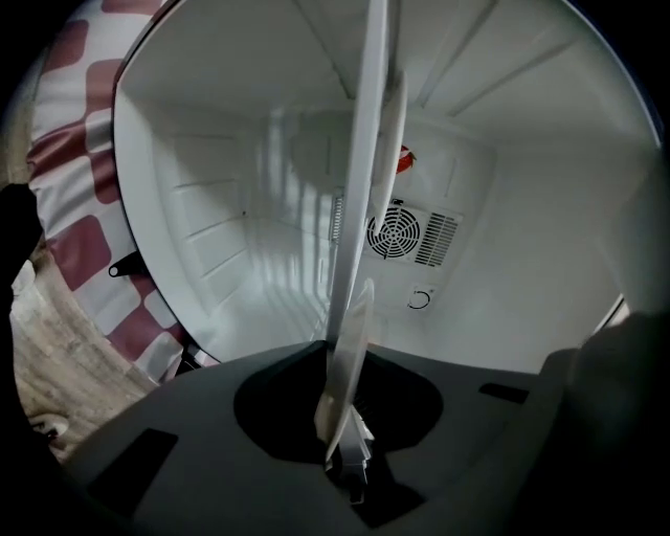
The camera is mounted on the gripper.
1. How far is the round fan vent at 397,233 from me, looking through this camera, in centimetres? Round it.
23 centimetres
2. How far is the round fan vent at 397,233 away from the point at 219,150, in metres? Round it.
0.28 metres
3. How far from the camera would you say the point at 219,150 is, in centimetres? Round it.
15 centimetres
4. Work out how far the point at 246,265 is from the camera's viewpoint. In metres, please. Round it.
0.28 metres
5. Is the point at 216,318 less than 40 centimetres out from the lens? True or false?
true
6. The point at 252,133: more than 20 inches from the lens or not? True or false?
false
